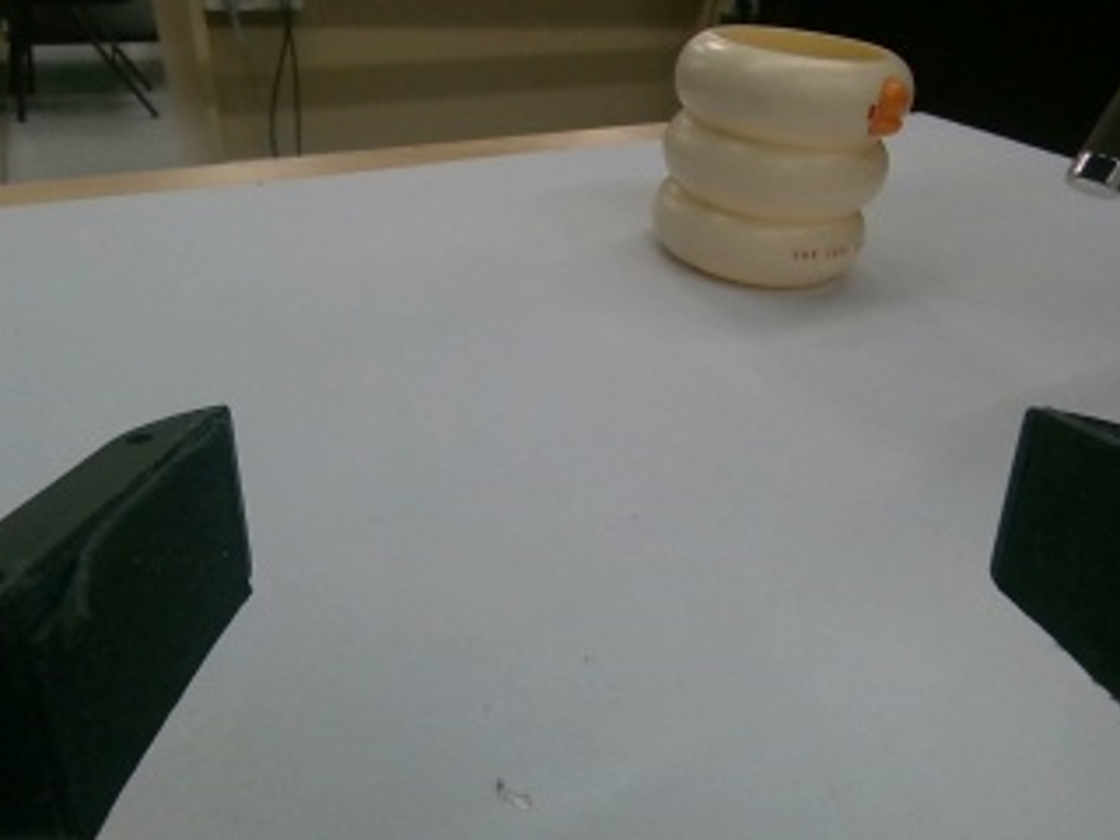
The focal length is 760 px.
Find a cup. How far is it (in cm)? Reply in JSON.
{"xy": [792, 96], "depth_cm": 30.4}
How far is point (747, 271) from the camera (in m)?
0.346
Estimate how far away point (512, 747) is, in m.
0.161
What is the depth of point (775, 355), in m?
0.306
